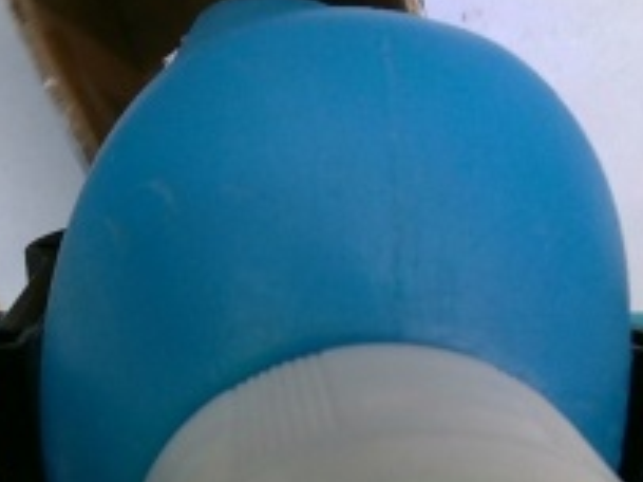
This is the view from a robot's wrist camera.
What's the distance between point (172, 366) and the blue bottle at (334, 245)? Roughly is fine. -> ~23 millimetres
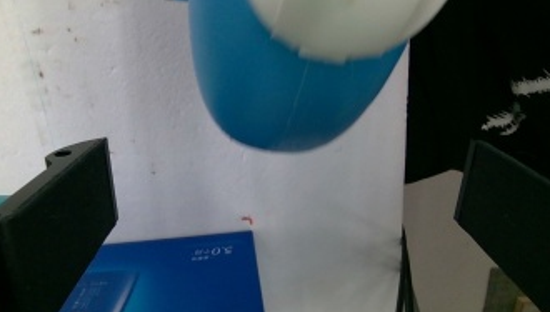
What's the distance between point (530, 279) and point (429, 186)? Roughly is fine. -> ~1091 millimetres
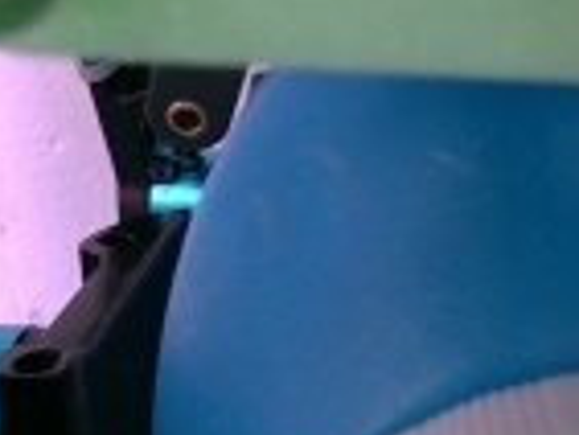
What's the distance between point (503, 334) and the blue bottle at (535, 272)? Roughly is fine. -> ~6 millimetres
